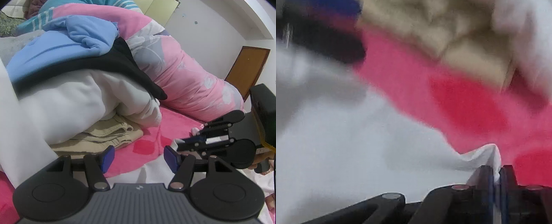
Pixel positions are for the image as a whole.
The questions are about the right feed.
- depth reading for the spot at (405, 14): 0.22 m
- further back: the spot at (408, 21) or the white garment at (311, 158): the spot at (408, 21)
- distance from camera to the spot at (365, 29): 0.22 m
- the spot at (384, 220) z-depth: 0.08 m
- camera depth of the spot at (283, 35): 0.13 m
